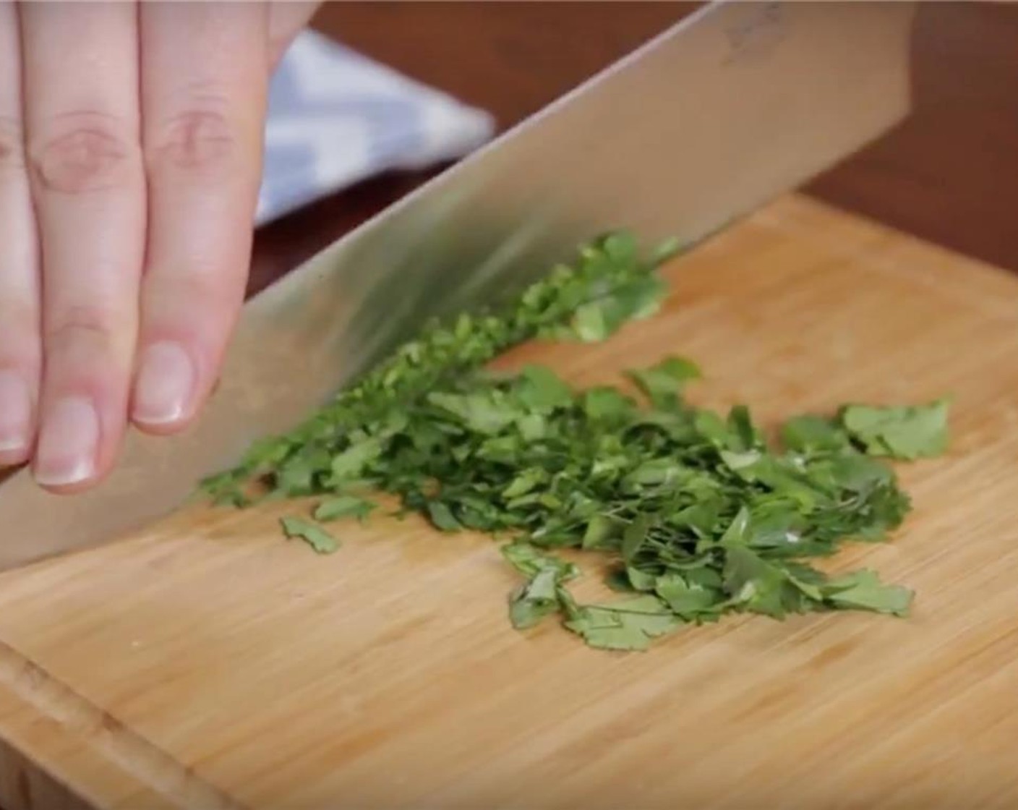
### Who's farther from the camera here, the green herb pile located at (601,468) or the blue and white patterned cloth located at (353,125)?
The blue and white patterned cloth

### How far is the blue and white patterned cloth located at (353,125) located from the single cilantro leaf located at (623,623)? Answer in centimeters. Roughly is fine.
21 cm

